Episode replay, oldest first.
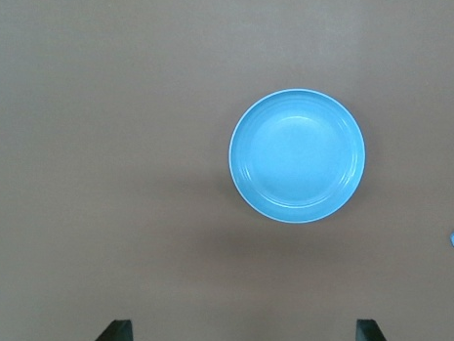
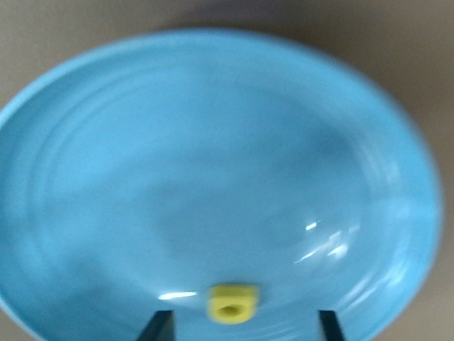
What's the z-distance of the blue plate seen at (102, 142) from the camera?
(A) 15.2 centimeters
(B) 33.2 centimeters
A
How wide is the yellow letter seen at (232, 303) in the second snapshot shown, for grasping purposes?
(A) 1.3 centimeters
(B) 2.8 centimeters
B
